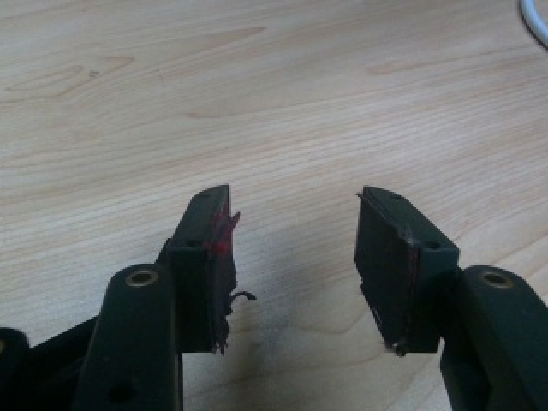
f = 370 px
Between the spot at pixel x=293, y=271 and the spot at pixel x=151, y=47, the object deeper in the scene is the spot at pixel x=151, y=47.
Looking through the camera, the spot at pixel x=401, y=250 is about 0.079 m away.
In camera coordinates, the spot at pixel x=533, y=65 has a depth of 0.192 m.
